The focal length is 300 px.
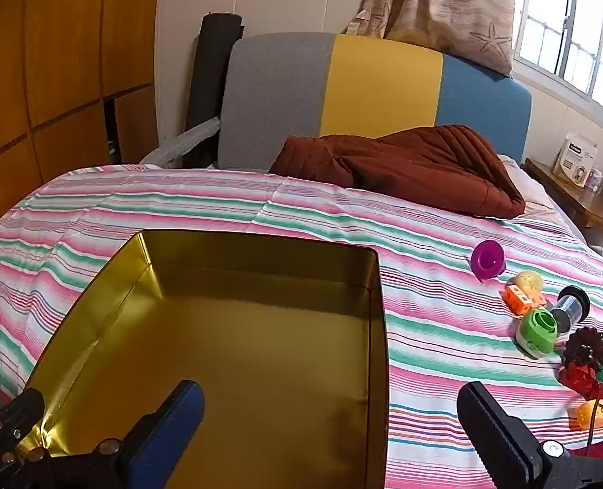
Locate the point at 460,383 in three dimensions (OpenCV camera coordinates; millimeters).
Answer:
(144, 123, 226)

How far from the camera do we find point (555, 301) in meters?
0.335

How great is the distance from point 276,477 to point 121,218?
45.0 centimetres

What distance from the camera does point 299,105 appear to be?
0.970m

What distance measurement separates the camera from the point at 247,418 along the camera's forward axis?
0.656 feet

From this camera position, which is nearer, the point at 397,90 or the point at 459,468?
the point at 459,468

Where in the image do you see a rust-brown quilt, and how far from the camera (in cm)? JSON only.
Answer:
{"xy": [407, 165], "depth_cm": 52.3}

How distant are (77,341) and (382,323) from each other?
0.280 m

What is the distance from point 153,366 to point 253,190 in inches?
13.34

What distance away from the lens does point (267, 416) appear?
20.2cm

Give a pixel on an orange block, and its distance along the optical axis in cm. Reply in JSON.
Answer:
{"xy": [521, 299], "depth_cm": 30.5}

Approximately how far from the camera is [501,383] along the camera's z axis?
0.224m

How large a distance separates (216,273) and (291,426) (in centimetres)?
19.2

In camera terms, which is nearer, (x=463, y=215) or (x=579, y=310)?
(x=579, y=310)

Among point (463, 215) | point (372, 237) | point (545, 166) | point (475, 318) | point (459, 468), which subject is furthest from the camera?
point (545, 166)

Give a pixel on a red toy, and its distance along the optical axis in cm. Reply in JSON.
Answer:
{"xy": [584, 357], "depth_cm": 20.2}

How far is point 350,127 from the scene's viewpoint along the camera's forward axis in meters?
0.967

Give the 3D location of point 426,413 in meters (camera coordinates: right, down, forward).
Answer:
(0.100, 0.134, 0.201)

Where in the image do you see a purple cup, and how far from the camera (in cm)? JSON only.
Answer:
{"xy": [489, 258], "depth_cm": 35.6}

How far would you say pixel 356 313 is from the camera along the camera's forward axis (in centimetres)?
28.8

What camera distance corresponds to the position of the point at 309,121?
3.234 feet
